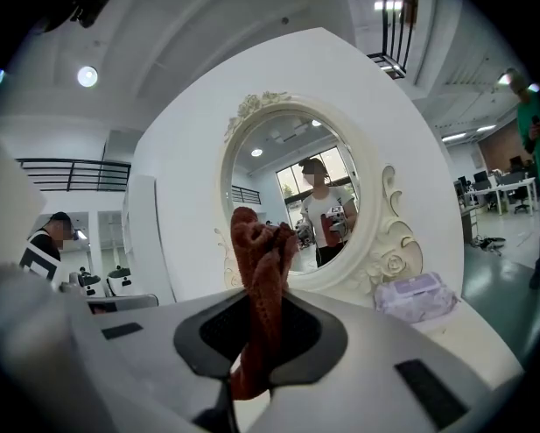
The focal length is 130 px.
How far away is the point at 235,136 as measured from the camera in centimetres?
46.2

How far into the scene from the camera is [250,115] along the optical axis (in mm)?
414

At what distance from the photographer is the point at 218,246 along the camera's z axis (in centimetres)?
53.2

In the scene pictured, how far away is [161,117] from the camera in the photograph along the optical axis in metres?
1.090

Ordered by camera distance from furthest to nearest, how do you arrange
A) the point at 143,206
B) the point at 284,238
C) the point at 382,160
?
the point at 143,206
the point at 382,160
the point at 284,238

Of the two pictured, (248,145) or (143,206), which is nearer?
(248,145)

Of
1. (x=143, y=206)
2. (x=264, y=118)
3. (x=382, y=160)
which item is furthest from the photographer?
(x=143, y=206)

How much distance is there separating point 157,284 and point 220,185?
103.8cm

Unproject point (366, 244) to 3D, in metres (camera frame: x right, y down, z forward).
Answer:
(0.233, 0.066, 0.279)

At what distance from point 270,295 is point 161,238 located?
4.082 ft

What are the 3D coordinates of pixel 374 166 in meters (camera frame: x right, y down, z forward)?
(0.251, -0.121, 0.263)

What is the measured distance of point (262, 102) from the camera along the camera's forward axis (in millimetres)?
380

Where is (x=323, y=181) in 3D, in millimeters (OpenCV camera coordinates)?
(154, -100, 362)

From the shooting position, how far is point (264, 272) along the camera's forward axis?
8.6 cm

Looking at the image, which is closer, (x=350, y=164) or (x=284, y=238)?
(x=284, y=238)

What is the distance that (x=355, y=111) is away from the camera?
0.919 ft

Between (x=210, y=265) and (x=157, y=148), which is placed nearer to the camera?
(x=210, y=265)

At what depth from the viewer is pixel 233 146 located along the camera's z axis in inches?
18.94

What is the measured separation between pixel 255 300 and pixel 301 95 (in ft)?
1.662

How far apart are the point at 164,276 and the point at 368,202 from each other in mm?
1383

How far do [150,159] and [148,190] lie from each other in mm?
540

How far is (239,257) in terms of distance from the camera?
3.77 inches

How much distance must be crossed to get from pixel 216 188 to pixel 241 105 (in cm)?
33.7
